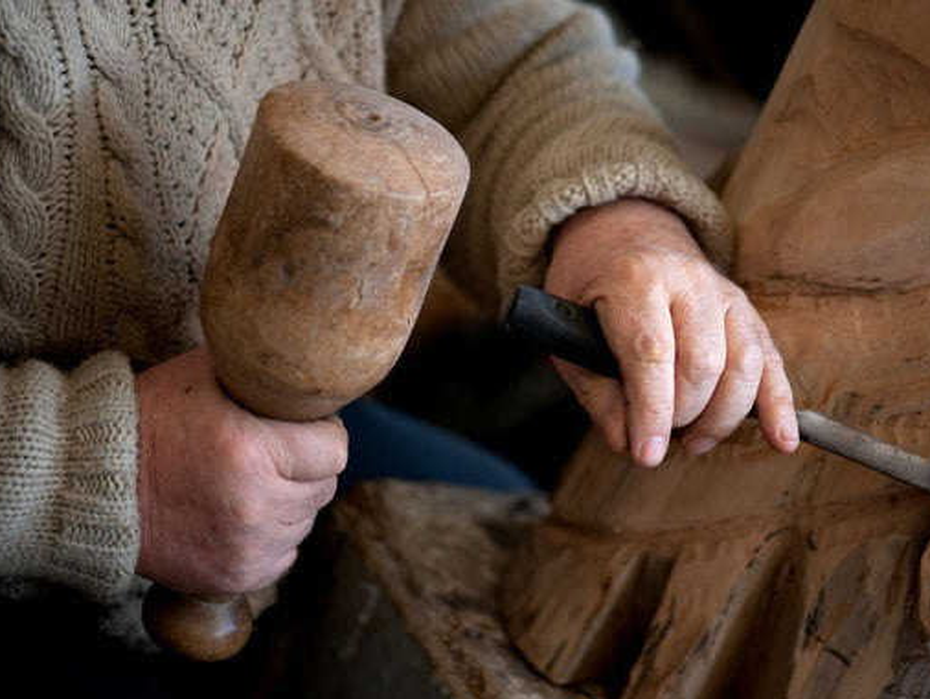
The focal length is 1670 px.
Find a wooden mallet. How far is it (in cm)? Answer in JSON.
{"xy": [315, 280], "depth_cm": 66.5}
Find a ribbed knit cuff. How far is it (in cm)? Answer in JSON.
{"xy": [98, 481], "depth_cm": 73.3}
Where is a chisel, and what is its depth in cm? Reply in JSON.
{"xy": [816, 429], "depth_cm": 74.7}
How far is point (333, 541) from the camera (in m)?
0.975
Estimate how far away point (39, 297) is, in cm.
78.9
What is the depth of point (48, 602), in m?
0.820
